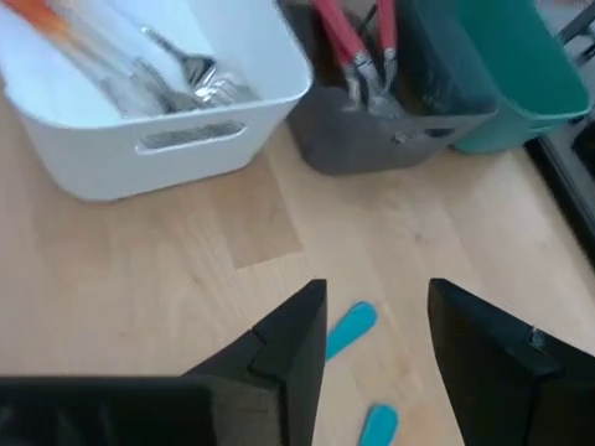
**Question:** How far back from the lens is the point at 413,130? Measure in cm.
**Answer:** 25.8

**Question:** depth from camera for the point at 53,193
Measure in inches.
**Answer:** 9.0

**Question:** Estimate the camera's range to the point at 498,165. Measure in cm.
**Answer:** 38.6

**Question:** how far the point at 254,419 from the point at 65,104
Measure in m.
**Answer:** 0.253

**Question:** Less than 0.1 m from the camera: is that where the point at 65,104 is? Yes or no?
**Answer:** no

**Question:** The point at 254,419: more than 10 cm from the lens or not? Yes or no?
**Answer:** no

